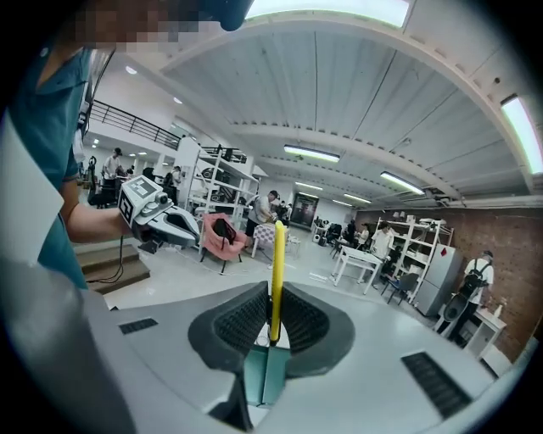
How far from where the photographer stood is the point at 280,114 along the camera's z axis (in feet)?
6.806

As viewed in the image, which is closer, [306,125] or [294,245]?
[306,125]

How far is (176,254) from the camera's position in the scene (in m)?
2.125

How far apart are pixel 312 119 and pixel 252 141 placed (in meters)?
2.195

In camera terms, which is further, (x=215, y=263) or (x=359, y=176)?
(x=359, y=176)

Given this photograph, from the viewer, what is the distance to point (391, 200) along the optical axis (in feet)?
13.853

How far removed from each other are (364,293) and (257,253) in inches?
110.77

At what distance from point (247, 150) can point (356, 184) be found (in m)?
4.364

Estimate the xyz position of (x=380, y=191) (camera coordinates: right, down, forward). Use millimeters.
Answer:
(3965, -1160, 3887)

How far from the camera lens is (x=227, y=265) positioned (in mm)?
2411

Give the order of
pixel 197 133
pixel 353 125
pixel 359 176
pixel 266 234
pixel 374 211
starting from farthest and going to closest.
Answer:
pixel 197 133 > pixel 374 211 > pixel 359 176 > pixel 266 234 > pixel 353 125

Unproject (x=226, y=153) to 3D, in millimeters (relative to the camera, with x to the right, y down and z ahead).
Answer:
(-3396, -5050, 8360)

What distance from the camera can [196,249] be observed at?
8.530ft

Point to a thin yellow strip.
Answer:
[277, 253]

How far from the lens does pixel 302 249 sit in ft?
15.686

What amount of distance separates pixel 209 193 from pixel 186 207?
0.737 meters

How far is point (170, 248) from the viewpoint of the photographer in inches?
87.01

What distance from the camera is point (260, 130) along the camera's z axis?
2.623 meters
